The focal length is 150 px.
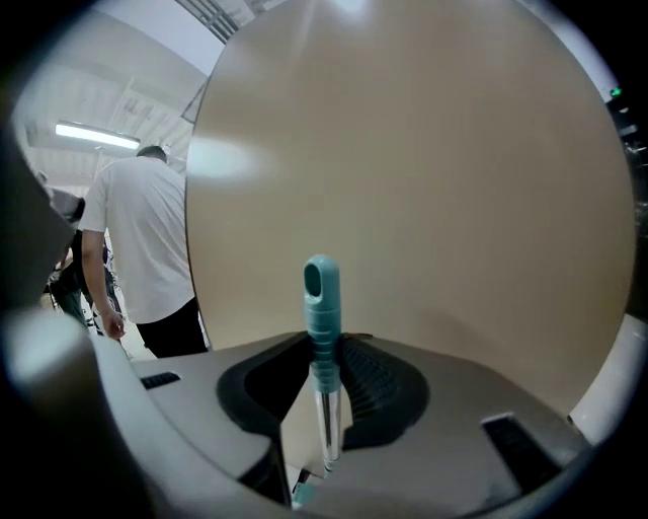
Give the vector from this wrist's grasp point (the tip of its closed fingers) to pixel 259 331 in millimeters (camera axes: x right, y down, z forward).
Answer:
(-83, 49, 81)

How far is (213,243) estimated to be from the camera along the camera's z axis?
0.201 m

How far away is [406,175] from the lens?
0.340ft

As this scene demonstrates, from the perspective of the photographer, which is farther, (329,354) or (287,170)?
(287,170)

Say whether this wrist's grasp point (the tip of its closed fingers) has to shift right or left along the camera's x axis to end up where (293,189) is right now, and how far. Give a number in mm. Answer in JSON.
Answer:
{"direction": "left", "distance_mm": 25}

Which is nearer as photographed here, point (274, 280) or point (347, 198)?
point (347, 198)

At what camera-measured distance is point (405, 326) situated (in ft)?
0.386

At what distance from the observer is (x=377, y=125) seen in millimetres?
104

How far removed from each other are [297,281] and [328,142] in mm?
137

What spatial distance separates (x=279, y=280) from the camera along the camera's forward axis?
0.160 m

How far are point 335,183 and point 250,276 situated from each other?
0.143 metres

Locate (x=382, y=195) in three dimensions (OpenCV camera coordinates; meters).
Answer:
(0.045, -0.050, 0.113)

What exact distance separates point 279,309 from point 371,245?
0.122 metres

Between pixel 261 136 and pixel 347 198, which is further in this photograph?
pixel 261 136

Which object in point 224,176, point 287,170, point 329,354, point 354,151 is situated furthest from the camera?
point 224,176

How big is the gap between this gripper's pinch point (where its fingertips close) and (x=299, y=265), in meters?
0.065

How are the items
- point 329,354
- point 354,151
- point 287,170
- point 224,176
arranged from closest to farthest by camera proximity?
point 329,354 < point 354,151 < point 287,170 < point 224,176

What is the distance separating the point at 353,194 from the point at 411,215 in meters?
0.049

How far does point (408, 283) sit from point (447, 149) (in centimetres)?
11.4

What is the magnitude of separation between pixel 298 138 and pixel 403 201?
12.0 centimetres

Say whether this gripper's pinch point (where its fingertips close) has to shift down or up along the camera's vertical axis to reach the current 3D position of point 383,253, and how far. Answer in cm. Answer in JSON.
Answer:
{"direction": "up", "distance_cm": 5.6}

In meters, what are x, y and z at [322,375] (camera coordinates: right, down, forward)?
(-0.002, 0.087, 0.096)

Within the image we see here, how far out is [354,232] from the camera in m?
0.125

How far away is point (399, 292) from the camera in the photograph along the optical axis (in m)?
0.117

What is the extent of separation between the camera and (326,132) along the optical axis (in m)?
0.121

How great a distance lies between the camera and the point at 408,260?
0.112 m

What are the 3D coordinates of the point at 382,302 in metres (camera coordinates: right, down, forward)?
(0.048, 0.038, 0.123)
